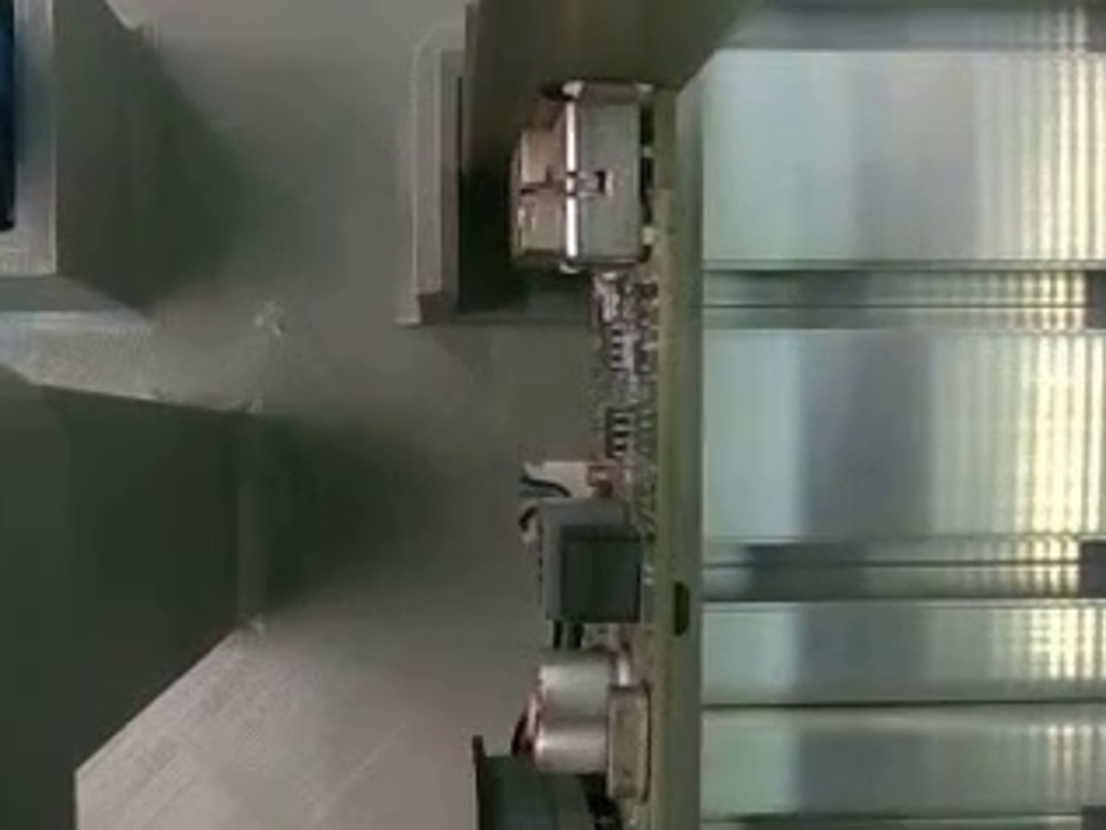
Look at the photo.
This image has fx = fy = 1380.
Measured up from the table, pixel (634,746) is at 3in.
